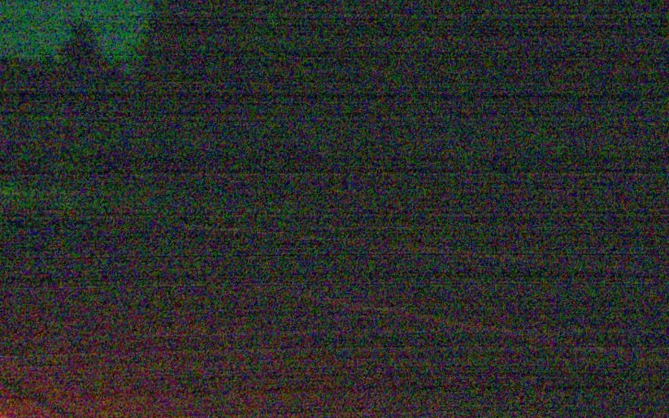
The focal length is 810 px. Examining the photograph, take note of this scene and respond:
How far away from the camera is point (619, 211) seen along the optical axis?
11.1 metres

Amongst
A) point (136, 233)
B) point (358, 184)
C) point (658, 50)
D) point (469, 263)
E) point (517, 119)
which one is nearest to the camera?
point (469, 263)

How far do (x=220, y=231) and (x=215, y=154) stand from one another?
158 ft

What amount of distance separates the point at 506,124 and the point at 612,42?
8632mm

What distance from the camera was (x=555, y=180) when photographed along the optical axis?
1278cm

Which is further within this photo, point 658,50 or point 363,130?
point 363,130

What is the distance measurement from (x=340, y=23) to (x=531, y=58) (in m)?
11.5

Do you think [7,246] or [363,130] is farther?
[363,130]

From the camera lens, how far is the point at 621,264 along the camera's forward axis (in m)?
10.6

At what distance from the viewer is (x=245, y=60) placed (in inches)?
2426

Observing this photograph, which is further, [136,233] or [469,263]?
[136,233]

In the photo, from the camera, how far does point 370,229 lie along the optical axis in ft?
50.4

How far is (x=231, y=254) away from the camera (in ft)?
44.4

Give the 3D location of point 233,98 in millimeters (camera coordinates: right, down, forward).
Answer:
(-7000, -7728, 60159)

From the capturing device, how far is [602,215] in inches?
446

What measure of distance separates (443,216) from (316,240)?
264 centimetres

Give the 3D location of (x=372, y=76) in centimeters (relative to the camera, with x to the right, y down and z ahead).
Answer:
(250, -826, 5265)

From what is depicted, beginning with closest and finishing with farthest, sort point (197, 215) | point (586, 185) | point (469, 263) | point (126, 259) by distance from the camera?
point (469, 263)
point (586, 185)
point (126, 259)
point (197, 215)

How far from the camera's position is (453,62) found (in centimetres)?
3928

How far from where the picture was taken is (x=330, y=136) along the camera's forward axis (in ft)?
179

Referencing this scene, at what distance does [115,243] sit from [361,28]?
32024 mm

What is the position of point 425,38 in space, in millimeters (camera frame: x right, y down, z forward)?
(4509, -8221, 39997)

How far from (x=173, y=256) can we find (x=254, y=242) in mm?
2110
